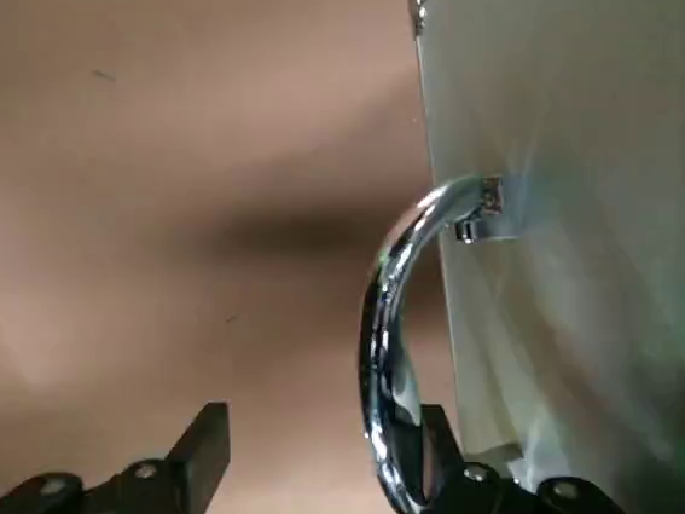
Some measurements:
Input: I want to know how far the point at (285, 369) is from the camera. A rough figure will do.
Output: It's roughly 0.39 meters from the lens.
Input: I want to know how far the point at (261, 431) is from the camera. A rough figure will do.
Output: It's roughly 0.41 meters from the lens.
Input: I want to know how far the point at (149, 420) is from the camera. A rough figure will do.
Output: It's roughly 0.42 meters from the lens.
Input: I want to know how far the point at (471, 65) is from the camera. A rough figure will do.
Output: It's roughly 0.18 meters from the lens.
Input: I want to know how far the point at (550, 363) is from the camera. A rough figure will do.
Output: It's roughly 0.15 meters from the lens.
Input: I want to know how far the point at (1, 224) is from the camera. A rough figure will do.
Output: It's roughly 0.38 meters from the lens.
